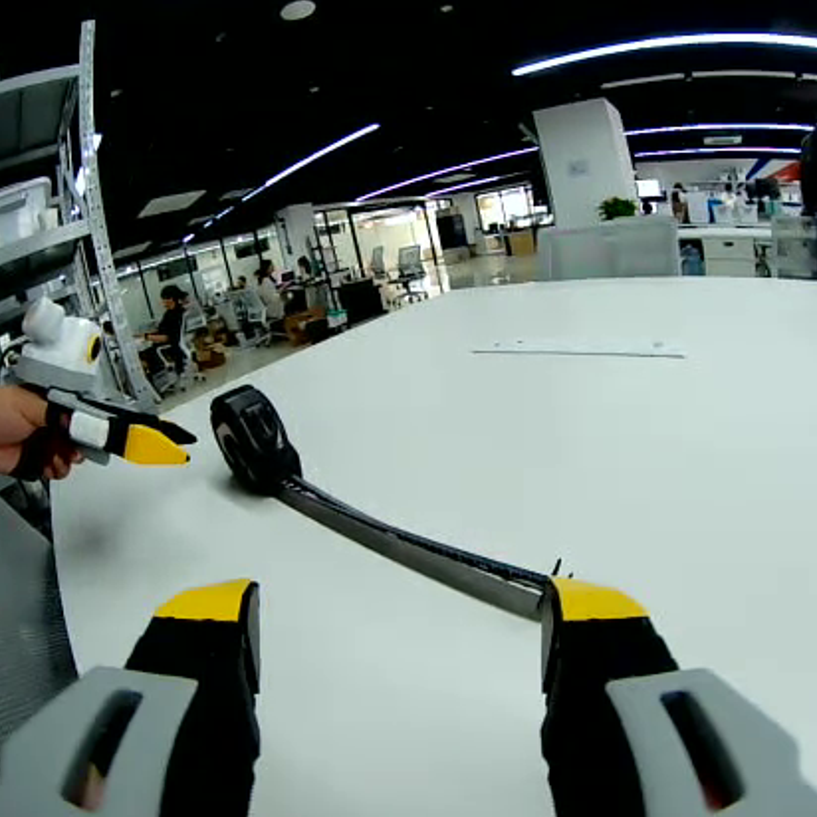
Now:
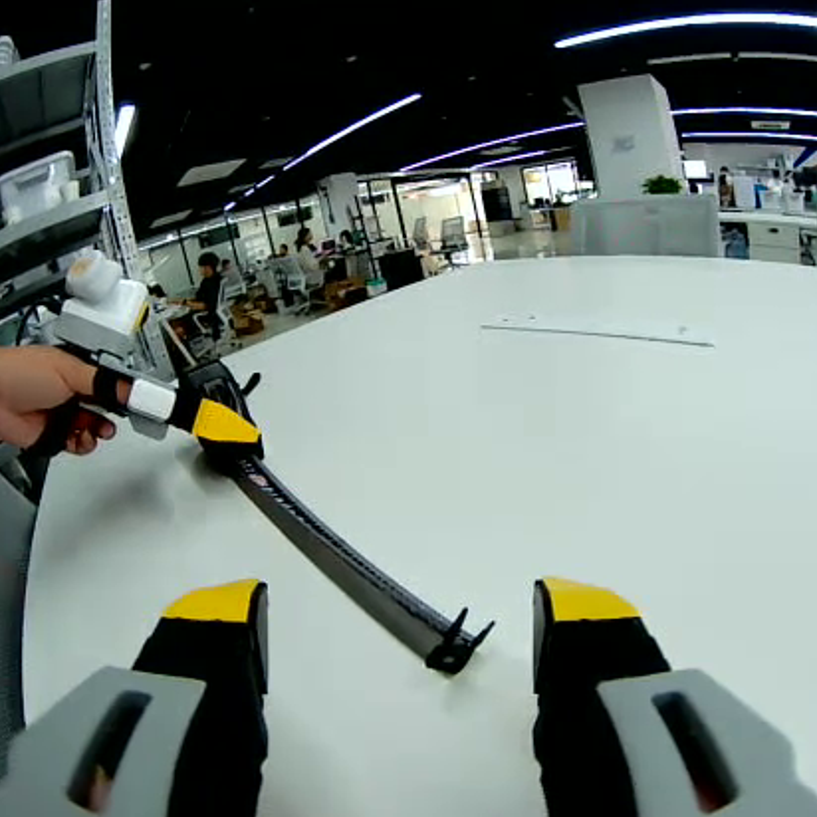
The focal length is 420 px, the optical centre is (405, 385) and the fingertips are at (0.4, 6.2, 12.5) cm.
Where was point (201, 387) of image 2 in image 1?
[240, 412]
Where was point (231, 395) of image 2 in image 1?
[272, 418]
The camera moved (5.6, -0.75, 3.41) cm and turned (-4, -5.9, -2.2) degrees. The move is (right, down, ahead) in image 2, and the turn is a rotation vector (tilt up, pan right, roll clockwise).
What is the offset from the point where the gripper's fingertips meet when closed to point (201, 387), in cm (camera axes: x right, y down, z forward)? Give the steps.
Match in image 1: (240, 412)
Lens distortion: too large to triangulate
Depth ≈ 30.0 cm
Right of the camera ≈ -15.9 cm
Down from the camera ≈ 0.2 cm
Offset = (right, down, depth) - fingertips = (-15.9, 0.2, 30.0) - (0.4, 6.2, 12.5) = (-16.3, -6.0, 17.5) cm
Would closing now pinch that exact spot? no
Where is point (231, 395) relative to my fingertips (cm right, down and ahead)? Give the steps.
Match in image 1: (272, 418)
Lens distortion: small
With the camera's turn undone = (272, 418) rotated by (4, 5.9, 2.2) degrees = (318, 384)
Parallax in x = 318 - 231 = 87 px
Pixels from centre = 318 - 405 = -87 px
Depth = (focal length * move right - pixels from centre * move ahead) / parallax = (420 * 5.6 - (-87) * 3.41) / 87 = (2352 - (-296.67)) / 87 = 2648.67 / 87 = 30.4 cm
Right of the camera ≈ -13.4 cm
Down from the camera ≈ 0.8 cm
Offset = (right, down, depth) - fingertips = (-13.4, 0.8, 30.4) - (0.4, 6.2, 12.5) = (-13.8, -5.4, 17.9) cm
Would closing now pinch that exact spot? no
